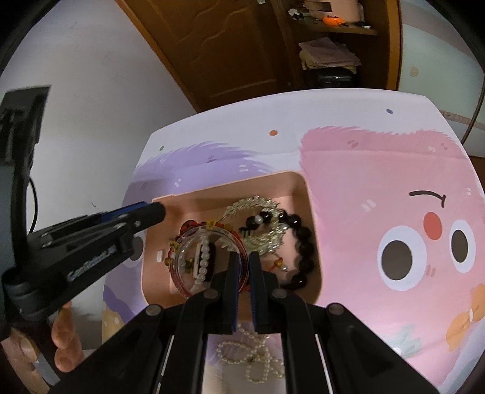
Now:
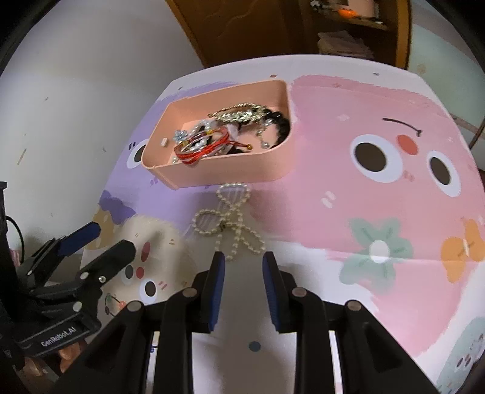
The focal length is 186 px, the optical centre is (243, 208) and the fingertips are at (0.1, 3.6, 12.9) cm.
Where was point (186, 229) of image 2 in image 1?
[211, 356]
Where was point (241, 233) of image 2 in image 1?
[270, 366]
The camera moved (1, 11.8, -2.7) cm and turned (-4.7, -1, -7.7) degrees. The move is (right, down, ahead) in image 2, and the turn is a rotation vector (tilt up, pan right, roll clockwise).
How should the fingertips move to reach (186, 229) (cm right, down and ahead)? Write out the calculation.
Same point in image 1: (211, 356)
Lens distortion: too large to triangulate
Depth by eye: about 19.1 cm
Right of the camera: about -6.1 cm
Down from the camera: about 2.2 cm
Offset = (right, down, depth) - fingertips = (-6.1, 2.2, 19.1) - (0.1, 3.6, 12.9) = (-6.2, -1.4, 6.2) cm
Between the fingers? no
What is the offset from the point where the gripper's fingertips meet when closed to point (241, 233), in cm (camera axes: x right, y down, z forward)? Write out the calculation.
Same point in image 1: (270, 366)
Lens distortion: too large to triangulate
Depth by eye: about 17.0 cm
Right of the camera = (x - centre x) * depth / focal length = (241 - 243) * 17.0 / 186 = -0.2 cm
Down from the camera = (y - centre y) * depth / focal length = (233 - 208) * 17.0 / 186 = 2.3 cm
Offset = (right, down, depth) - fingertips = (-0.2, 2.3, 17.0) - (0.1, 3.6, 12.9) = (-0.3, -1.3, 4.1) cm
Between the fingers? no
